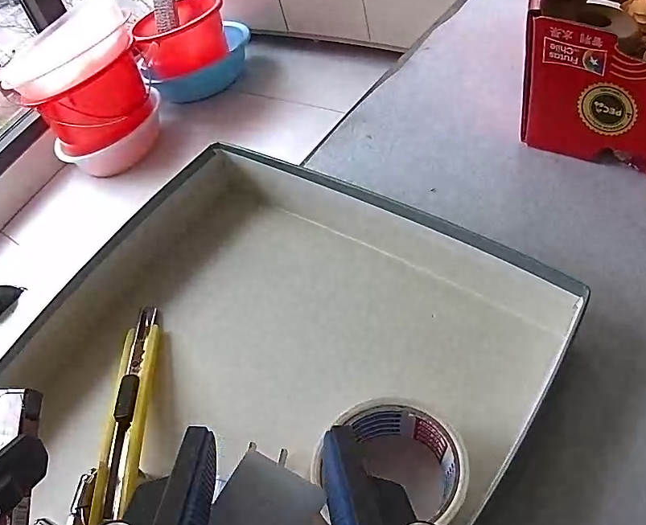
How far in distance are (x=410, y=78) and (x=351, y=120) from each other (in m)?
0.065

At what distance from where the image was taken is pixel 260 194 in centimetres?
26.9

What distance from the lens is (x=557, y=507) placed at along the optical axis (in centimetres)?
15.6

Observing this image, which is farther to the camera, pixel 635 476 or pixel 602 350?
pixel 602 350

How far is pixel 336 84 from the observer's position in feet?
4.232

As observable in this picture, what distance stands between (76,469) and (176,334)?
80mm

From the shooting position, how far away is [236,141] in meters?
1.217

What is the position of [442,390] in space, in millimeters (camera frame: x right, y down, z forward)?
(49, 50, 192)

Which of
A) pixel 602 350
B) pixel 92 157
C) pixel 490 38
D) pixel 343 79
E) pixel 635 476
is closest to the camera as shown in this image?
pixel 635 476

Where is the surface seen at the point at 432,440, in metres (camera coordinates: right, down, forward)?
(0.040, 0.062, 0.164)

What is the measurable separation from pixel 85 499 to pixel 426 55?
362mm

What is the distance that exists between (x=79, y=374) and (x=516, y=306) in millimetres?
209

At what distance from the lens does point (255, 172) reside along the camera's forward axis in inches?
10.21

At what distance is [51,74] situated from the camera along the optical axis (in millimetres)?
953

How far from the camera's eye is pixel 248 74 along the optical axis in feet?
4.644

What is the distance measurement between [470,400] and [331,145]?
177 mm

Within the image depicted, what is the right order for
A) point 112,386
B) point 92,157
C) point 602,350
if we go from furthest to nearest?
point 92,157
point 112,386
point 602,350

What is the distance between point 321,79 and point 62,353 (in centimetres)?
123.3

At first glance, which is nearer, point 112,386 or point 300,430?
point 300,430

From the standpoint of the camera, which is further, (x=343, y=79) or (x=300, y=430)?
(x=343, y=79)

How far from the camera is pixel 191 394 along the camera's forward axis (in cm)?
20.6

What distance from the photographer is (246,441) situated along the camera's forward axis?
18.9cm

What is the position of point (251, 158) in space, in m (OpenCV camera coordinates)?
(-0.036, -0.055, 0.254)
